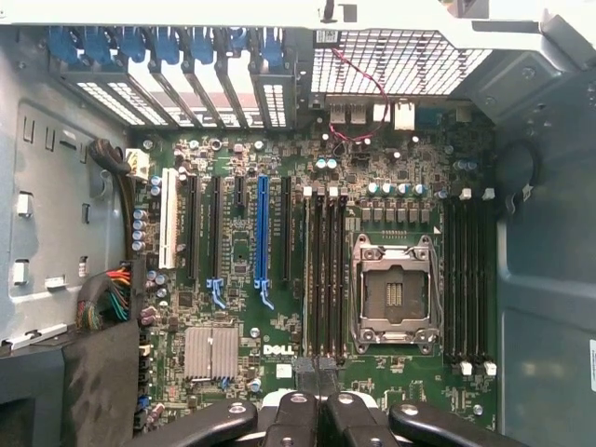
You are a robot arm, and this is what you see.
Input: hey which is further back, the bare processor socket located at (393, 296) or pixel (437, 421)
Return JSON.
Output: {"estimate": "bare processor socket located at (393, 296)"}
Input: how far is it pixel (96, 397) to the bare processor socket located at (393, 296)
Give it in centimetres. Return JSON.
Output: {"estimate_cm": 23.6}
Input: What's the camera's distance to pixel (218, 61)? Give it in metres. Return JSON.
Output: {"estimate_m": 0.222}
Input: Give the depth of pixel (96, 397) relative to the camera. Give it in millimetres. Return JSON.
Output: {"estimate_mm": 235}
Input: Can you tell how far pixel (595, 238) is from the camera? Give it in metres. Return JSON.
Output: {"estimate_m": 0.221}
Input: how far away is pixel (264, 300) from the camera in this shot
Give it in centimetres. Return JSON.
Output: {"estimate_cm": 30.8}
